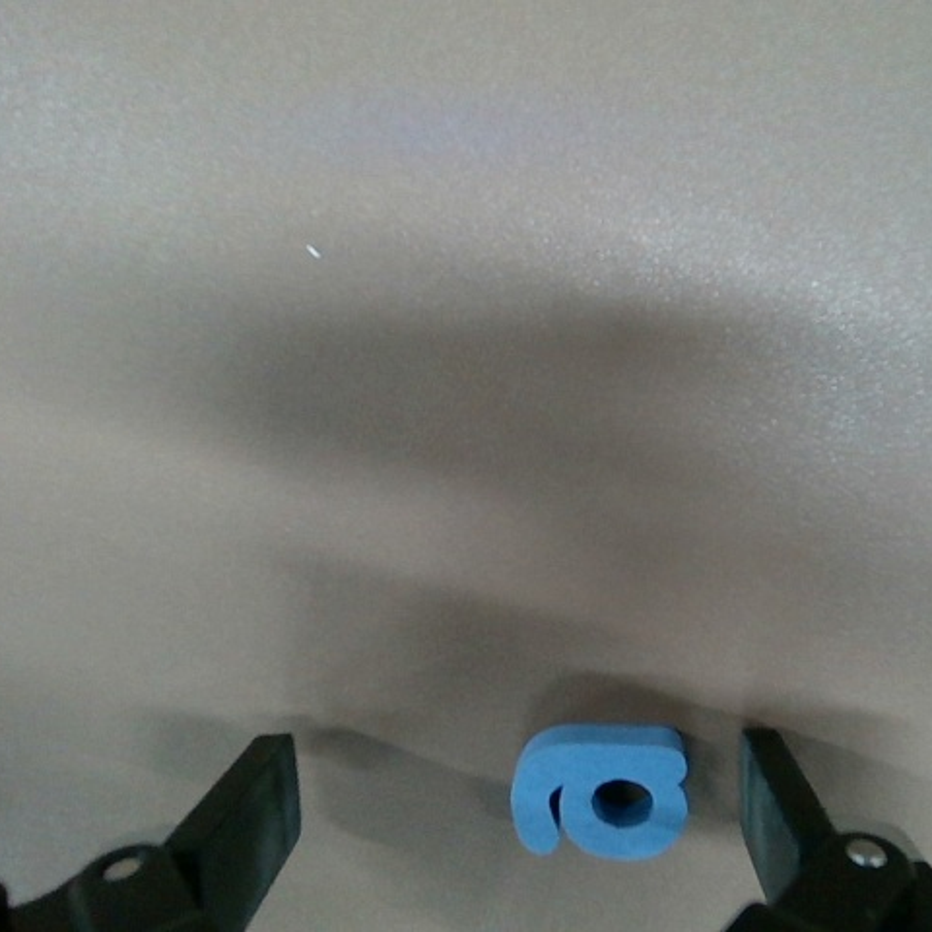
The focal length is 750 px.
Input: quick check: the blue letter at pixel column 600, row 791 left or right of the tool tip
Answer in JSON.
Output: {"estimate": "right"}
